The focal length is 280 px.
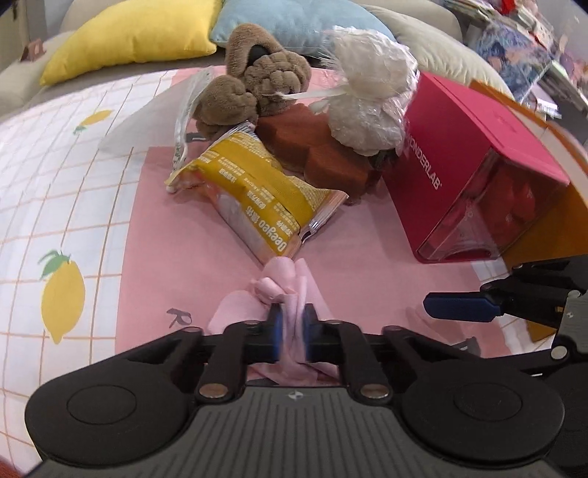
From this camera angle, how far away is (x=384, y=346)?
88 mm

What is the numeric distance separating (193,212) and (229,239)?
0.041m

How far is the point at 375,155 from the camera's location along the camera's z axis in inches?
8.42

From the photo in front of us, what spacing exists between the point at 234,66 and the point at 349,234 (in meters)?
0.185

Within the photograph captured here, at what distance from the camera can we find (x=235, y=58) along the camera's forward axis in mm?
204

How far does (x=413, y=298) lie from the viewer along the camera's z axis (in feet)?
0.636

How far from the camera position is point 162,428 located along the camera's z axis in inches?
1.72

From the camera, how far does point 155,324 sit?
15.6 cm

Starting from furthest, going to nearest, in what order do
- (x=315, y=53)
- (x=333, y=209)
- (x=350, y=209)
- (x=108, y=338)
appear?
(x=315, y=53) → (x=350, y=209) → (x=333, y=209) → (x=108, y=338)

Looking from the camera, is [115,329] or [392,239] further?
[392,239]

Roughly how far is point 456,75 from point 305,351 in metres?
0.708

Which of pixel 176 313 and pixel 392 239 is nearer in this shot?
pixel 176 313

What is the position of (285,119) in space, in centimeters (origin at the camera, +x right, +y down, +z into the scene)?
(-1.0, -12.0, 24.0)

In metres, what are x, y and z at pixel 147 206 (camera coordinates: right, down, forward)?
(-0.127, -0.034, 0.207)

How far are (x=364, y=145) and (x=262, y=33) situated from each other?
0.149 metres

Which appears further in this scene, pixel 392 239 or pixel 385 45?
pixel 392 239

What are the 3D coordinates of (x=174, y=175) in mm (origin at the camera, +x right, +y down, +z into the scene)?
(-94, -54, 192)

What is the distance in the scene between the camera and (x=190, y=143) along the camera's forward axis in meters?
0.259

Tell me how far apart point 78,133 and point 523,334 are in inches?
22.28

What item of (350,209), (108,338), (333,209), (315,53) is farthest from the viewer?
(315,53)

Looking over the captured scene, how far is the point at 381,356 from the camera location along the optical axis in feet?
0.286

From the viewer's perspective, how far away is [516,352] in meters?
0.173

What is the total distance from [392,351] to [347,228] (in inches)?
5.81
